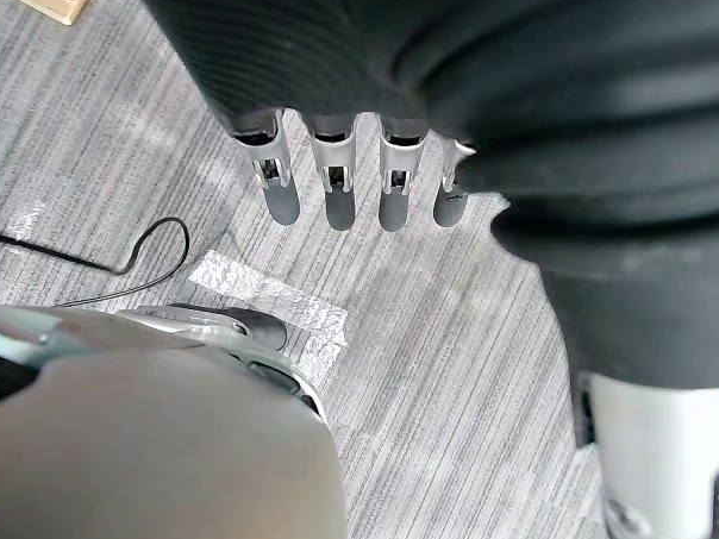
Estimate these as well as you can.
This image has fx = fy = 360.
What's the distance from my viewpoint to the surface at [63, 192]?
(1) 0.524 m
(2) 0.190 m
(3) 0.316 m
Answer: 1
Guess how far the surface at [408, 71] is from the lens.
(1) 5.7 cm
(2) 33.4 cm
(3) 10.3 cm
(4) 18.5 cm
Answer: 1
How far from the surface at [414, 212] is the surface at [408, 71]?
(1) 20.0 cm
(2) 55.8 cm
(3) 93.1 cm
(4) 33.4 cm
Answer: 2
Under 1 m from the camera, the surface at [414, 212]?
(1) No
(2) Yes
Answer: 2
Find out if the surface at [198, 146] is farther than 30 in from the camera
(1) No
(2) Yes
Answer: 1
